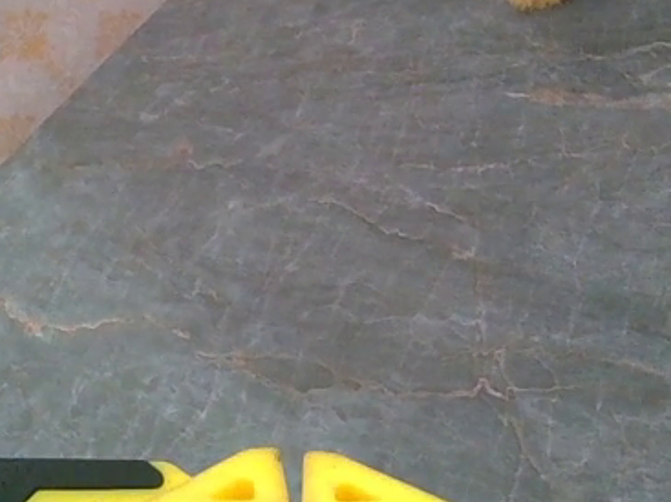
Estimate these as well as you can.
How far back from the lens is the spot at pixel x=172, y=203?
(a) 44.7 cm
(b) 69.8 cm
(a)
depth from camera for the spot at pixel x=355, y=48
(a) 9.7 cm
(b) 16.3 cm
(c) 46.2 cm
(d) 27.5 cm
(c)
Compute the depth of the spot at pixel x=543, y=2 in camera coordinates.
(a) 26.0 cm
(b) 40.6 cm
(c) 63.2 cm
(b)
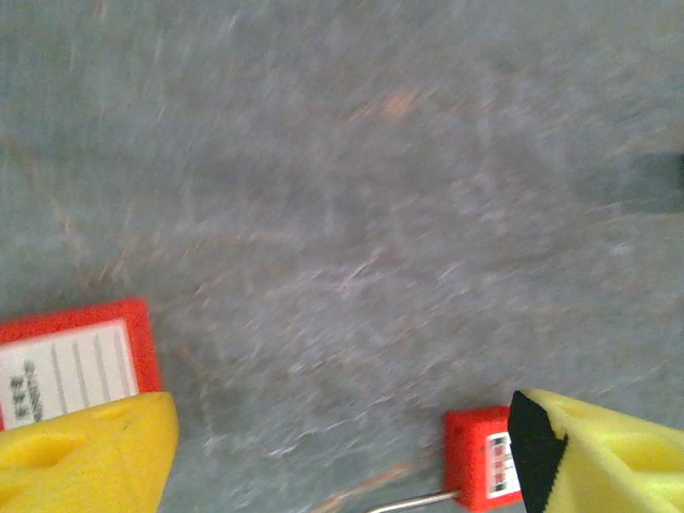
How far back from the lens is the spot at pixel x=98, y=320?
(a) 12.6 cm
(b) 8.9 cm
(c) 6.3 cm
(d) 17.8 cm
(a)
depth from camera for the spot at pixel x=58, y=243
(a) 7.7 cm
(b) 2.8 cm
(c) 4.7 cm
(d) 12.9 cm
(d)
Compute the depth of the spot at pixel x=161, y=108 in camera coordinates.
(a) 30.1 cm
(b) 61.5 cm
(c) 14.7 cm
(c)
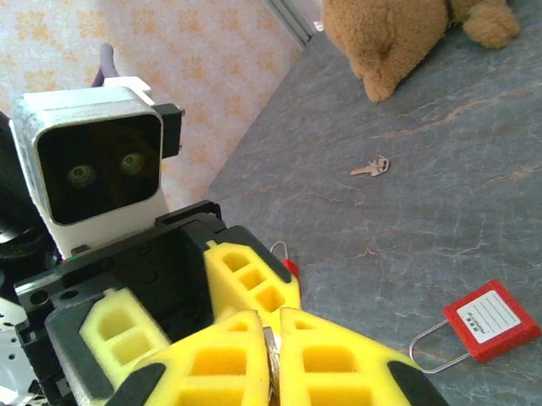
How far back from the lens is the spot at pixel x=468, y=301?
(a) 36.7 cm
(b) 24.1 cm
(b)
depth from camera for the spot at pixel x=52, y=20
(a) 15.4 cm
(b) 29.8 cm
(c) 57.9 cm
(c)
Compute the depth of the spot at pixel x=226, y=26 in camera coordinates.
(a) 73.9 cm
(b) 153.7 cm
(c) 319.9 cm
(a)
